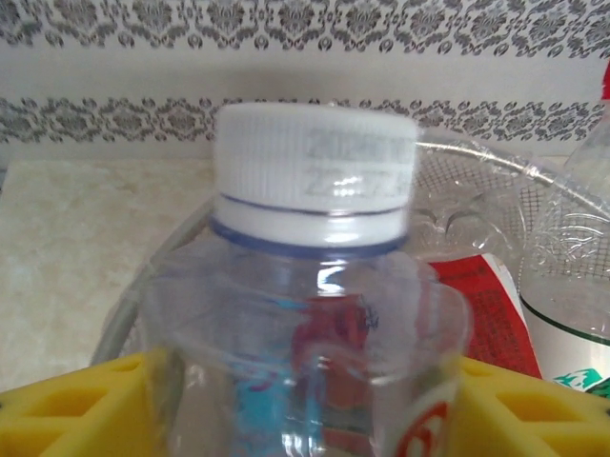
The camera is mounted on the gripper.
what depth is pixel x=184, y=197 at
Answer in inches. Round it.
Pixel x=184, y=197 sits about 18 inches away.

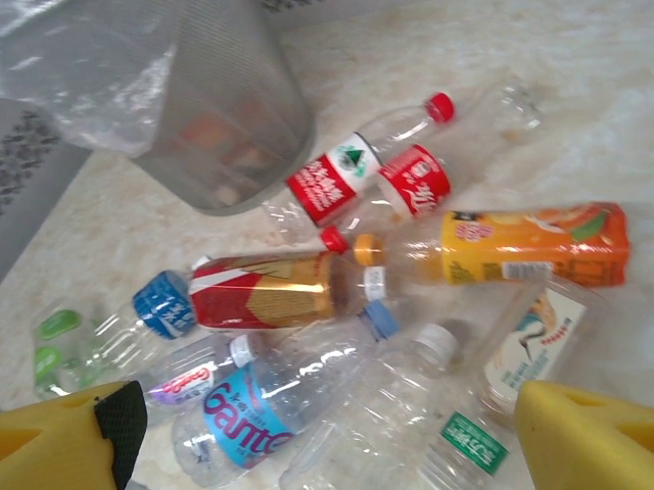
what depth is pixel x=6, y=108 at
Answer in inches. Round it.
Pixel x=6, y=108 sits about 28 inches away.

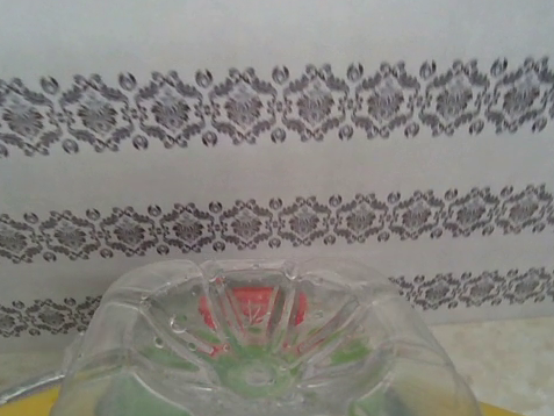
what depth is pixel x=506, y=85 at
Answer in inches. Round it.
Pixel x=506, y=85 sits about 16 inches away.

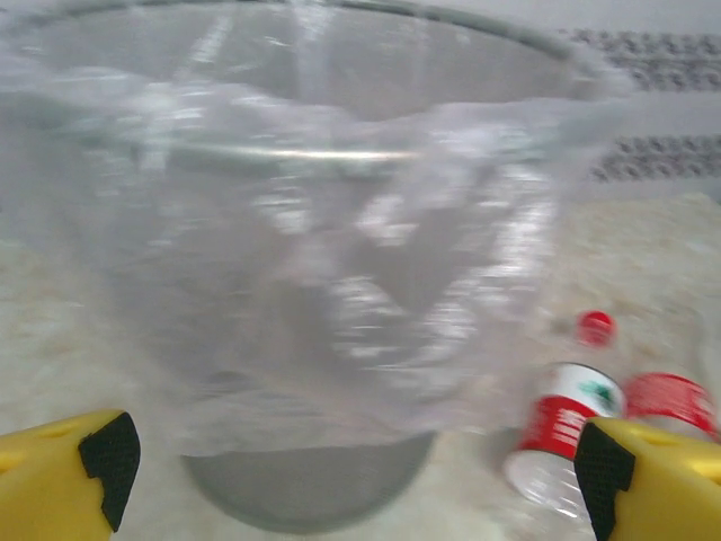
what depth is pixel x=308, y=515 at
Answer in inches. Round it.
Pixel x=308, y=515 sits about 11 inches away.

